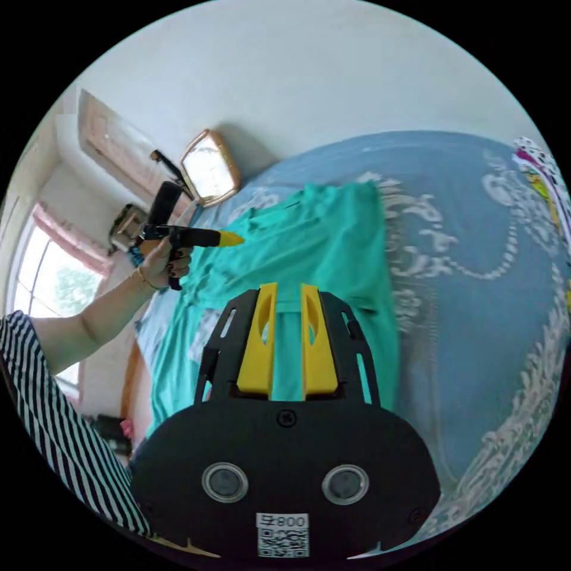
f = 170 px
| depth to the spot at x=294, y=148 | 60.4 centimeters |
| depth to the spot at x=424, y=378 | 14.0 centimeters |
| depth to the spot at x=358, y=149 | 40.1 centimeters |
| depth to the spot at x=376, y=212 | 27.3 centimeters |
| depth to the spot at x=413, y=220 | 22.9 centimeters |
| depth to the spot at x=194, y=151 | 66.8 centimeters |
